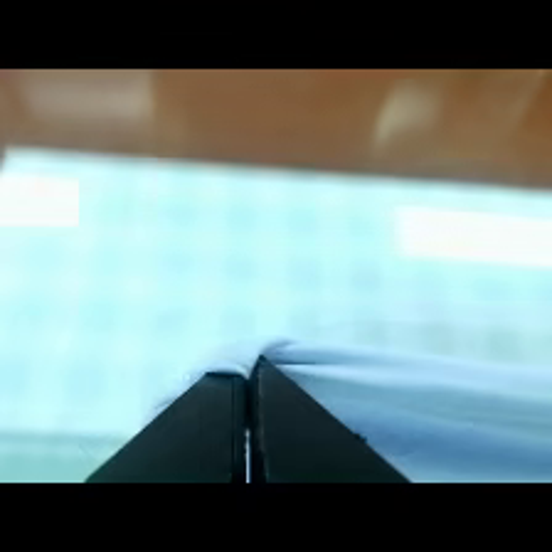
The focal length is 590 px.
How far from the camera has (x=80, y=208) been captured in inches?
28.16

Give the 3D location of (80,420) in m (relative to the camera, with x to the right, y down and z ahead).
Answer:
(-0.176, 0.134, 0.589)

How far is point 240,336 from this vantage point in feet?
2.135

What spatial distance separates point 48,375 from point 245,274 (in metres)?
0.242

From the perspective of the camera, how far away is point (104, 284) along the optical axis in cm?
66.7

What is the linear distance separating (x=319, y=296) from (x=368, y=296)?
58mm

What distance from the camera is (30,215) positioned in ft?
2.310

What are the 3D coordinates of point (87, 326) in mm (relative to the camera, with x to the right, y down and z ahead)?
(-183, 44, 640)

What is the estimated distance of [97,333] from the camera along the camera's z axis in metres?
0.636

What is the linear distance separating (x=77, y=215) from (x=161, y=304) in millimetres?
157

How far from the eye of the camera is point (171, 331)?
2.121 ft

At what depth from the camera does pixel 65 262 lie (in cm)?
67.7

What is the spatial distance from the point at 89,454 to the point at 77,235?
25.9 cm

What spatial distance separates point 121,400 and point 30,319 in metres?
0.138

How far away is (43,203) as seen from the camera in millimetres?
715

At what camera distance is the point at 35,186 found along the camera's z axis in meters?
0.726

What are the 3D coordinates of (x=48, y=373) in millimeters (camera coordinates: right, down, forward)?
(-216, 91, 610)

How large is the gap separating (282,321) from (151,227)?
19.7 centimetres
